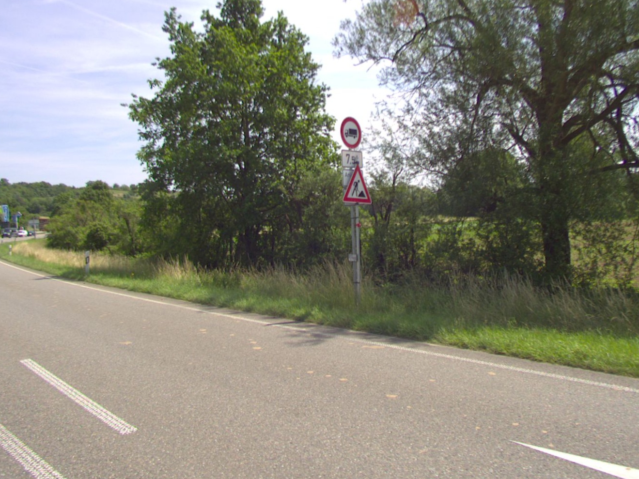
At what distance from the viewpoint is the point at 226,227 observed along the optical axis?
26.4m

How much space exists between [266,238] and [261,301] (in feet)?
55.5

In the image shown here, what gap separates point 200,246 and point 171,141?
5319mm

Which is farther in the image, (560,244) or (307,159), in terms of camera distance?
(307,159)

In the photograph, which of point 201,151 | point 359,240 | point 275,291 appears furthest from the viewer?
point 201,151

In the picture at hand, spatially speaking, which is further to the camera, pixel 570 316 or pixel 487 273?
pixel 487 273

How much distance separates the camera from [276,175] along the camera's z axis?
2163 centimetres

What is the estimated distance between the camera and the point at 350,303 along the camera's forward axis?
344 inches

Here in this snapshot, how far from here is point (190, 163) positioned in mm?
19661

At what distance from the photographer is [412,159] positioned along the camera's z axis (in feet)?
54.0

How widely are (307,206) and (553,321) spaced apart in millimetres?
14724

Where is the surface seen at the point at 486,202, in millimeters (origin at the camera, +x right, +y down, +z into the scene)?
(5075, -1085, 14709)

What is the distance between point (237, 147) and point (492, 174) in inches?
508

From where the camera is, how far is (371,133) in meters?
17.3

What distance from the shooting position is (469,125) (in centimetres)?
1352

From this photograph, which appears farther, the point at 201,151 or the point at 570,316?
the point at 201,151

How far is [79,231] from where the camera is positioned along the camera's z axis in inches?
1747

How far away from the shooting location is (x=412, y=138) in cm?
1739

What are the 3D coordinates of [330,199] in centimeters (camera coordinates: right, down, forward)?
(42, -150, 1876)

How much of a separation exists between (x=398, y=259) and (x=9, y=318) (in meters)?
11.6

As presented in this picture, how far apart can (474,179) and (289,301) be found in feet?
20.8

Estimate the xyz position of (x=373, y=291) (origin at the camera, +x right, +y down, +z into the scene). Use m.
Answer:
(1.06, 0.99, 9.46)

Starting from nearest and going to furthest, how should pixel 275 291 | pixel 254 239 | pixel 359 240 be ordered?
pixel 275 291 < pixel 359 240 < pixel 254 239
